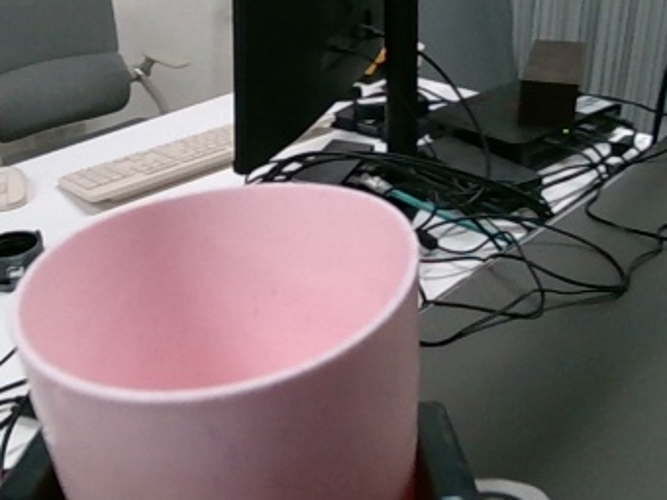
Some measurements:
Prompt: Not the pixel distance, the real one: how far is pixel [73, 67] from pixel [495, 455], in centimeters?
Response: Best guess: 177.9cm.

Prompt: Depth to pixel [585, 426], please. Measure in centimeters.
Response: The camera is 66.3cm from pixel [585, 426].

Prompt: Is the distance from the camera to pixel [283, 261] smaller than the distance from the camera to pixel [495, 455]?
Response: Yes.

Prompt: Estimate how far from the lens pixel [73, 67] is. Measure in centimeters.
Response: The depth is 204.5cm.

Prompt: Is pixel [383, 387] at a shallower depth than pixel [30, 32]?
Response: Yes.

